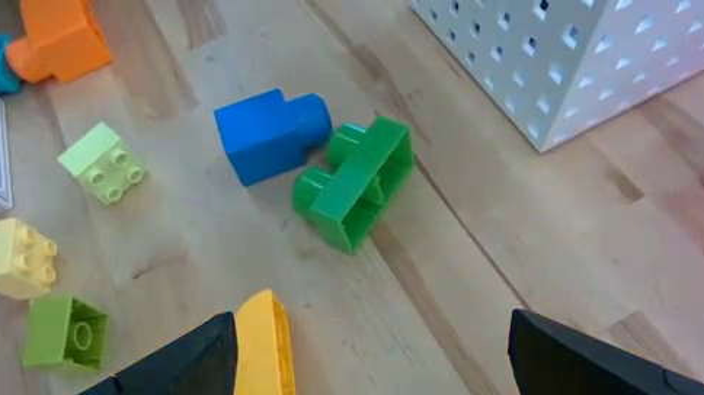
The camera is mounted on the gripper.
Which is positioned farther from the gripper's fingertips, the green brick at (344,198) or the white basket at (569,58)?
white basket
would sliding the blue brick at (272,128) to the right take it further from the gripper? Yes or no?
No
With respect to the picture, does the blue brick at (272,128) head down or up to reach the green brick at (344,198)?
down
